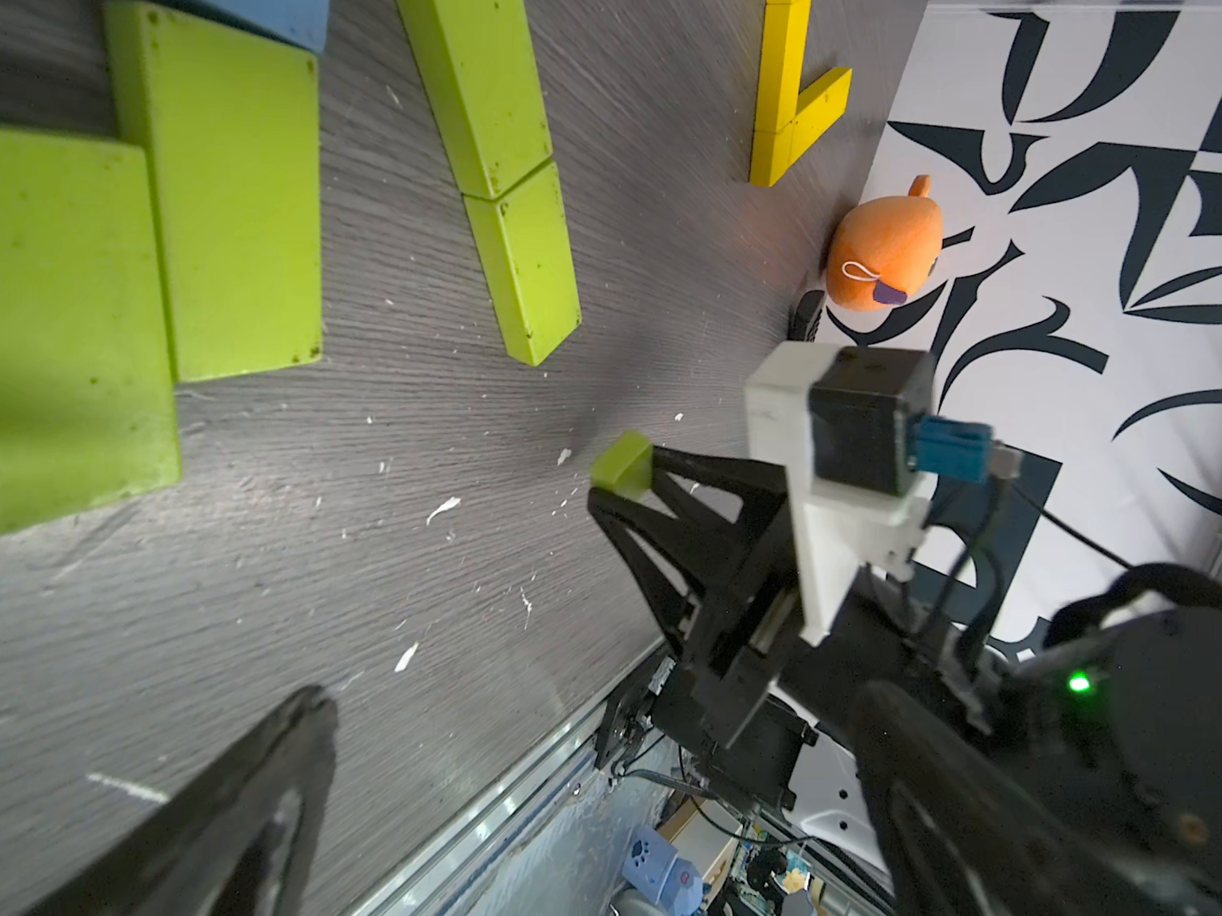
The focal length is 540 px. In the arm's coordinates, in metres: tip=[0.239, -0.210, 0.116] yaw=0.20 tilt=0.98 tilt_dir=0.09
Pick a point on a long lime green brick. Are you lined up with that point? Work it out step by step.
Long lime green brick: at (12, 216)
Going straight down, the gripper lands at: (267, 497)
Offset right in the image ≈ -0.024 m
Offset up in the image ≈ 0.074 m
Image right, in the arm's axes = (cos(yaw), sin(yaw)) = (cos(0.20), sin(0.20)) = (0.980, 0.199)
Image up, in the arm's axes = (-sin(yaw), cos(yaw)) = (-0.199, 0.980)
Move = offset right × image right + offset up × image up = -0.024 × (0.980, 0.199) + 0.074 × (-0.199, 0.980) = (-0.038, 0.068) m
Goal = tip + move = (0.239, -0.210) + (-0.038, 0.068) = (0.201, -0.142) m
Length of the move = √((-0.038)² + 0.068²) = 0.078 m
Lined up (within 0.02 m)? 0.078 ≥ 0.02, so no
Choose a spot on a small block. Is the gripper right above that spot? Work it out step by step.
Small block: at (519, 226)
Going straight down, the gripper lands at: (267, 497)
Offset right in the image ≈ 0.086 m
Offset up in the image ≈ 0.050 m
Image right, in the arm's axes = (cos(yaw), sin(yaw)) = (cos(0.20), sin(0.20)) = (0.980, 0.199)
Image up, in the arm's axes = (-sin(yaw), cos(yaw)) = (-0.199, 0.980)
Move = offset right × image right + offset up × image up = 0.086 × (0.980, 0.199) + 0.050 × (-0.199, 0.980) = (0.074, 0.066) m
Goal = tip + move = (0.239, -0.210) + (0.074, 0.066) = (0.313, -0.144) m
Length of the move = √(0.074² + 0.066²) = 0.099 m
Lined up (within 0.02 m)? 0.099 ≥ 0.02, so no
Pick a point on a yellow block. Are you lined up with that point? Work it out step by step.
Yellow block: at (783, 17)
Going straight down, the gripper lands at: (267, 497)
Offset right in the image ≈ 0.302 m
Offset up in the image ≈ 0.106 m
Image right, in the arm's axes = (cos(yaw), sin(yaw)) = (cos(0.20), sin(0.20)) = (0.980, 0.199)
Image up, in the arm's axes = (-sin(yaw), cos(yaw)) = (-0.199, 0.980)
Move = offset right × image right + offset up × image up = 0.302 × (0.980, 0.199) + 0.106 × (-0.199, 0.980) = (0.275, 0.164) m
Goal = tip + move = (0.239, -0.210) + (0.275, 0.164) = (0.514, -0.046) m
Length of the move = √(0.275² + 0.164²) = 0.320 m
Lined up (within 0.02 m)? 0.320 ≥ 0.02, so no
